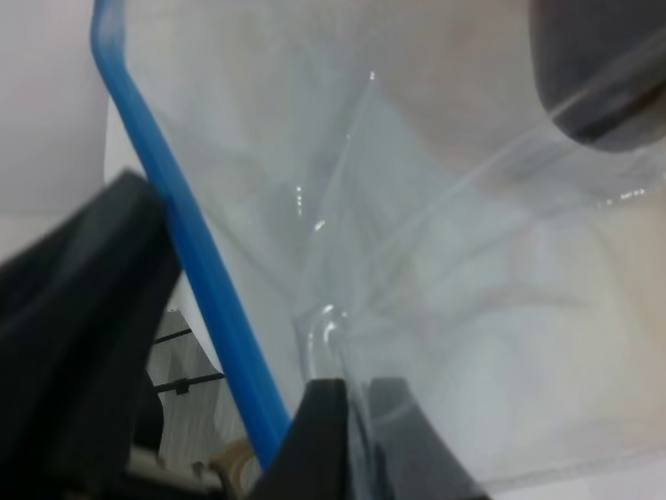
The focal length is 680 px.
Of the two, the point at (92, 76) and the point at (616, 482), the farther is the point at (92, 76).
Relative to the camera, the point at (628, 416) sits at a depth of 26.2 cm.
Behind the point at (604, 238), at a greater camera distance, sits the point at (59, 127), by 70.2 cm.
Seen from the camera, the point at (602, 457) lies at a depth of 27.0 cm.
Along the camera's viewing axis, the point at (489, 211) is 31.1 cm out.
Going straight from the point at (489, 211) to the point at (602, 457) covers 11.2 cm.
